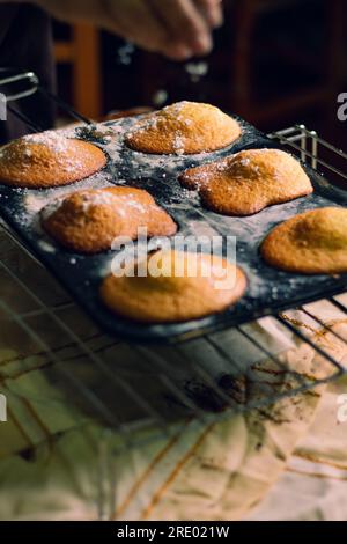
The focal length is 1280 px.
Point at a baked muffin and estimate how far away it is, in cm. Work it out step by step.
Pixel: (174, 287)
Edges: (101, 295), (245, 280)
Size in the image = sqrt((245 - 101)^2 + (295 - 280)^2) = 145 px
Physical size: about 7.4 cm
Distance from the camera = focal length * physical size / size in the image = 1280 * 7.4 / 145 = 65.3 cm
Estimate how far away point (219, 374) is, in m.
0.711
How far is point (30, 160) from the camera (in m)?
0.767
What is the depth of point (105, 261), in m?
0.681
